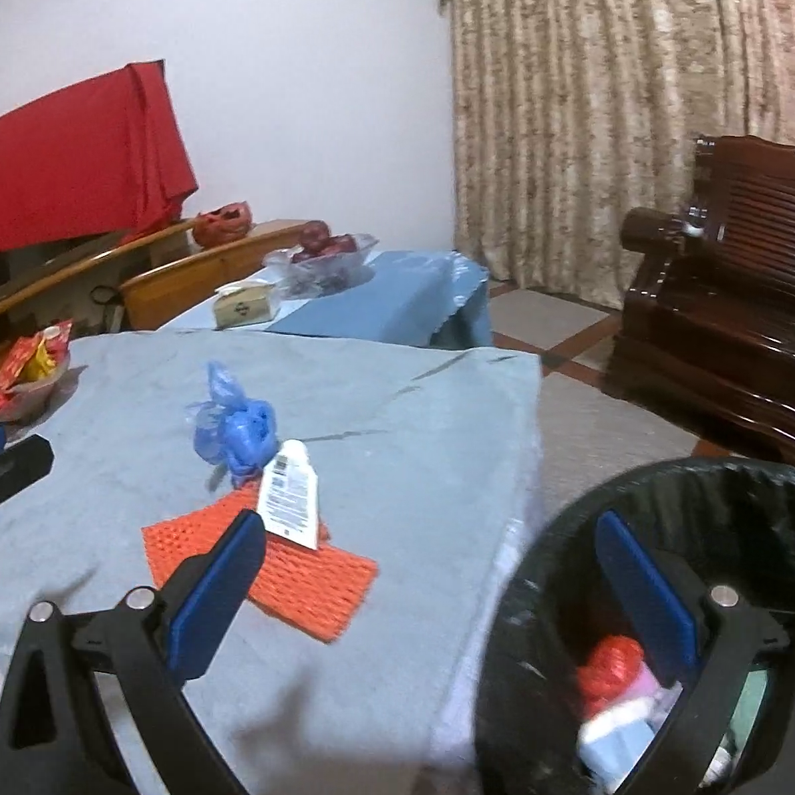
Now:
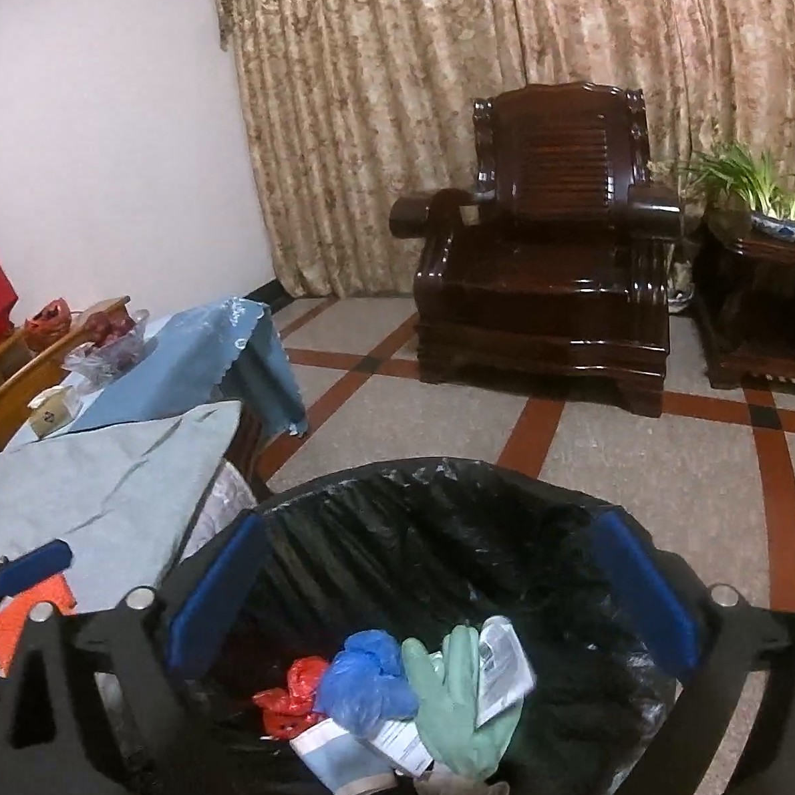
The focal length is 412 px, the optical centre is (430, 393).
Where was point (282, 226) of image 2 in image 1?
[473, 200]
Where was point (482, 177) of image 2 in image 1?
[693, 212]
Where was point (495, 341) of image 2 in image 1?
[687, 374]
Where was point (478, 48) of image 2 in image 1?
[706, 84]
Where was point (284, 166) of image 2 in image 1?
[490, 143]
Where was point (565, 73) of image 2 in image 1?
[782, 135]
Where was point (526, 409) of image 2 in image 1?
[696, 448]
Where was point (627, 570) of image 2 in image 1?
on the gripper
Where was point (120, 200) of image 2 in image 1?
[321, 128]
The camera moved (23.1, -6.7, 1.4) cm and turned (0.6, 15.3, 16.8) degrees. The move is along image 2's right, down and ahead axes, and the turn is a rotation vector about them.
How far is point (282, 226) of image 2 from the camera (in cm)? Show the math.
In image 1: (473, 200)
Lens distortion: too large to triangulate
Depth by eye ≈ 237.8 cm
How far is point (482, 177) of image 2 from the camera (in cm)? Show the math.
In image 1: (693, 212)
Lens distortion: too large to triangulate
Depth by eye ≈ 148.3 cm
